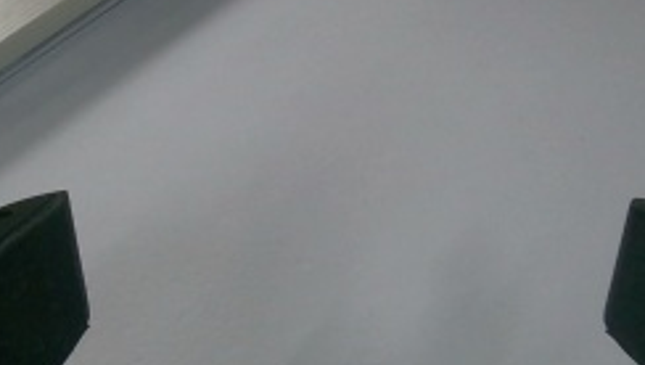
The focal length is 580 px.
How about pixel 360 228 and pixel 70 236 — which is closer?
pixel 70 236

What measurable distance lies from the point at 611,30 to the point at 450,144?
80mm

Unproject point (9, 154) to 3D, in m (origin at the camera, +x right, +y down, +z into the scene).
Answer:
(-0.109, -0.010, 0.198)

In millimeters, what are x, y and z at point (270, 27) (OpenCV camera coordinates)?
(-20, -60, 229)

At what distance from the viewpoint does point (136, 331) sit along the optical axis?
0.497 ft

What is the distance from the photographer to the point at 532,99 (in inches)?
7.62

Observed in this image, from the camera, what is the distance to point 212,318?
15.3 centimetres

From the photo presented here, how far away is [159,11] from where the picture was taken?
0.792ft

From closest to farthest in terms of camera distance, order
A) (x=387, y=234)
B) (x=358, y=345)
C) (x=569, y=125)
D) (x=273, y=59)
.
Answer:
(x=358, y=345) < (x=387, y=234) < (x=569, y=125) < (x=273, y=59)

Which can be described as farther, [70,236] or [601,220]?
[601,220]

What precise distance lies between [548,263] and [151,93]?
0.145 m

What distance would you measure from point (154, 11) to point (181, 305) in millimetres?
138

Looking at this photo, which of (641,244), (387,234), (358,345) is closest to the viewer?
(641,244)

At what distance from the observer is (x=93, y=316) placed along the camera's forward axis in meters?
0.155

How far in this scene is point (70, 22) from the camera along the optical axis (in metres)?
0.230

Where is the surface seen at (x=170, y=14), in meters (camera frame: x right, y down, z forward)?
(-0.062, -0.068, 0.240)

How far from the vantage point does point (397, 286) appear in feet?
0.507

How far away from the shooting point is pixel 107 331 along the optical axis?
15.2 centimetres

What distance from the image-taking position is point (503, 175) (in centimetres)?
17.5

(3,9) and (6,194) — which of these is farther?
(3,9)

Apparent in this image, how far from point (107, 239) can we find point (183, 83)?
6.9 cm

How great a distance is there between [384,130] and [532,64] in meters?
0.059

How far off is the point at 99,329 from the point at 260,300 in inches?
1.78
